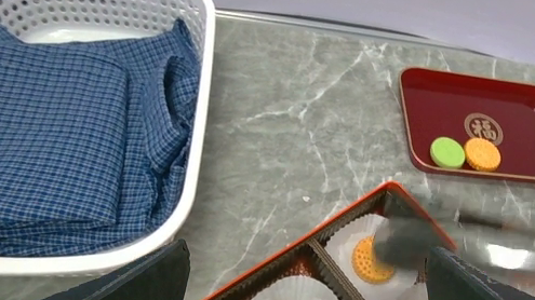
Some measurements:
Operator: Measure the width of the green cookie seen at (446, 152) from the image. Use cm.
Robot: 4.4 centimeters
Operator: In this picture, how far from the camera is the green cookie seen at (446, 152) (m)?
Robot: 0.518 meters
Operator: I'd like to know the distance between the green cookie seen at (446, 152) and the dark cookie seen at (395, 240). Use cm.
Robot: 28.1 centimeters
